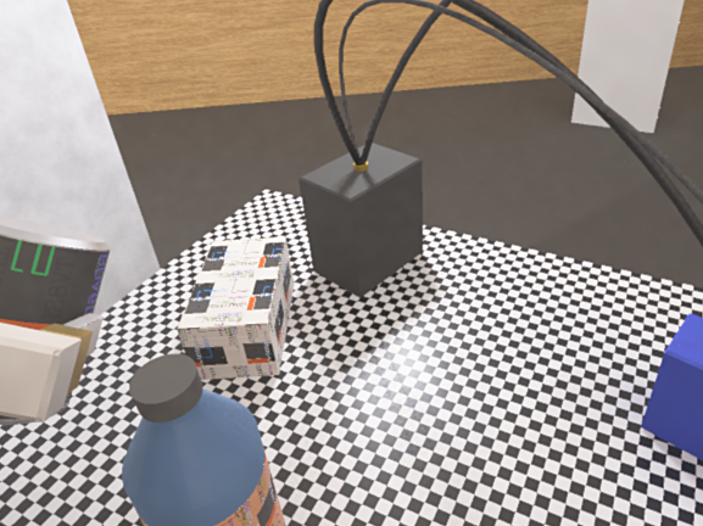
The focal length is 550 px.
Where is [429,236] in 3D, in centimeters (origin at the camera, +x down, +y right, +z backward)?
(-3.2, 9.3, -65.2)

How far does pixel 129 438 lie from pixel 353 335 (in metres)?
0.204

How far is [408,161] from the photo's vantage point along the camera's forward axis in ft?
1.815

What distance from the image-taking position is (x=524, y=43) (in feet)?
1.061

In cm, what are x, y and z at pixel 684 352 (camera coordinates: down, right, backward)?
(6.1, 22.7, -36.7)

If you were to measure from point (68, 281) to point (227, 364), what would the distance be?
0.607 feet

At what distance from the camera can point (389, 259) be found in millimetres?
583

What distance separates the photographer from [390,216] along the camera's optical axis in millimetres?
555

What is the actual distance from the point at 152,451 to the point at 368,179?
0.326 meters

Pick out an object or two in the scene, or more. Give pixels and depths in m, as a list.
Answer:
- bottle (204, 483): 0.274 m
- box (239, 309): 0.482 m

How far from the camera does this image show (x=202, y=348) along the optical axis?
1.587 ft

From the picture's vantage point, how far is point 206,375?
0.503m

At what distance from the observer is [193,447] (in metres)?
0.272

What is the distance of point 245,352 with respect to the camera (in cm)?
48.6
